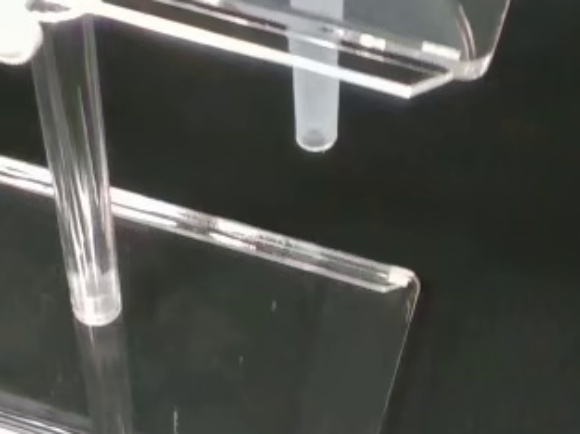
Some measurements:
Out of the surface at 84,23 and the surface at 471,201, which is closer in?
When the surface at 84,23 and the surface at 471,201 are compared by distance to the camera, the closer is the surface at 84,23.
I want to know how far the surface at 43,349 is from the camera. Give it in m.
The distance from the camera to the surface at 43,349 is 0.357 metres.
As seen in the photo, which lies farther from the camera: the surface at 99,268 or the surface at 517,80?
When the surface at 99,268 and the surface at 517,80 are compared by camera distance, the farther is the surface at 517,80.
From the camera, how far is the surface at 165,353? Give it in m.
The photo places the surface at 165,353 at a depth of 0.359 metres.
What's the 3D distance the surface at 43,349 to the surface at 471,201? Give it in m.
As the crow flies, the surface at 43,349 to the surface at 471,201 is 0.160 metres.
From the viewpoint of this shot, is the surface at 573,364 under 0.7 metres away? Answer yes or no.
Yes.
